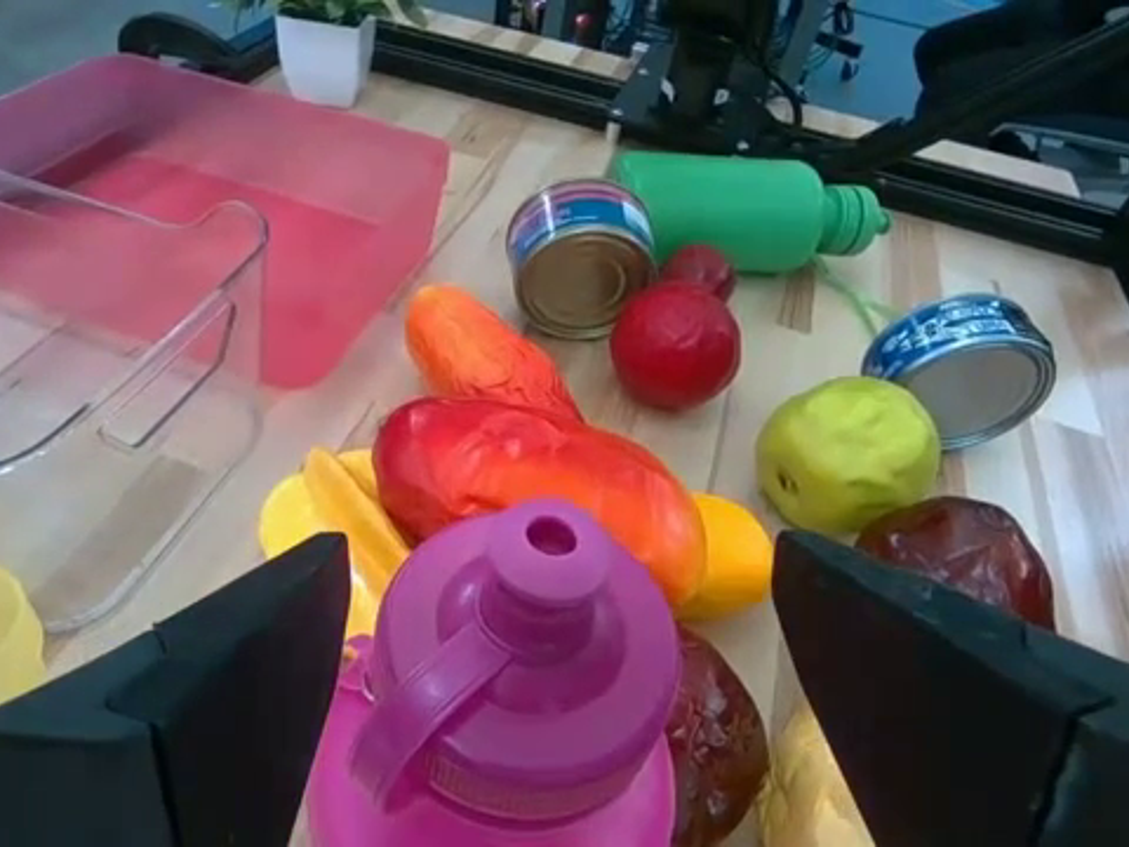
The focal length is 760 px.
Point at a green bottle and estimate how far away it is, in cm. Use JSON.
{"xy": [751, 208], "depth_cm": 47.6}
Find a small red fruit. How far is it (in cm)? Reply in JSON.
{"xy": [673, 344], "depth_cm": 38.2}
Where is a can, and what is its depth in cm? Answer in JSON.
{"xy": [965, 351], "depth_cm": 36.7}
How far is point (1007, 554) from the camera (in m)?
0.28
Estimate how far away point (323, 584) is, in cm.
9.2
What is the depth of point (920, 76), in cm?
191.3
